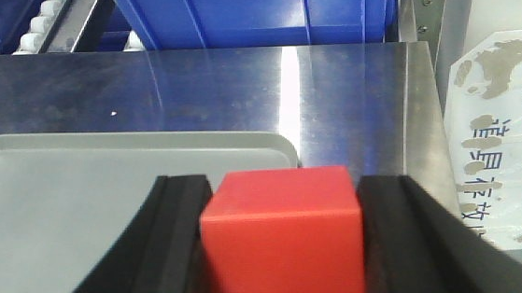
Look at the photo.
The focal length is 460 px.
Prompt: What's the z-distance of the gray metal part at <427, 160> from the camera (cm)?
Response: 42.4

